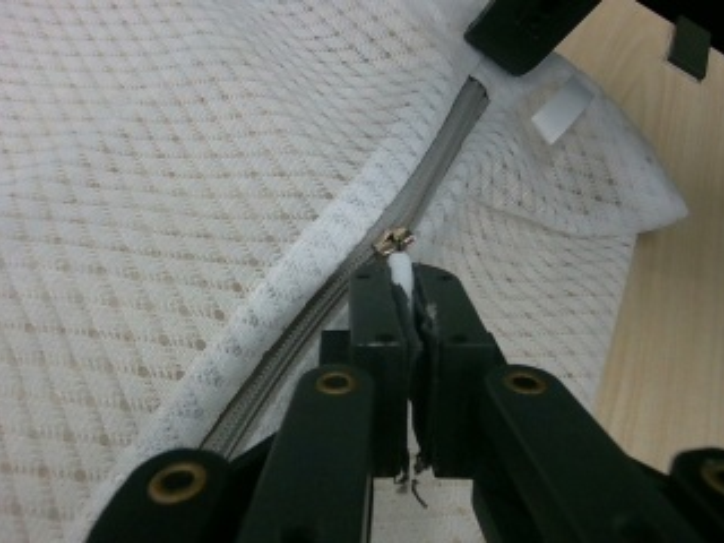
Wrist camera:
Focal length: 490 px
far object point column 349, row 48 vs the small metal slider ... point column 349, row 48
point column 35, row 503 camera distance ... 101 mm
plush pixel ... not in view
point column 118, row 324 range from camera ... 119 mm
